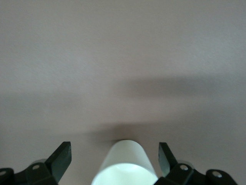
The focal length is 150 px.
Where's the cup at 125,163 relative to the claw, left or right?
right

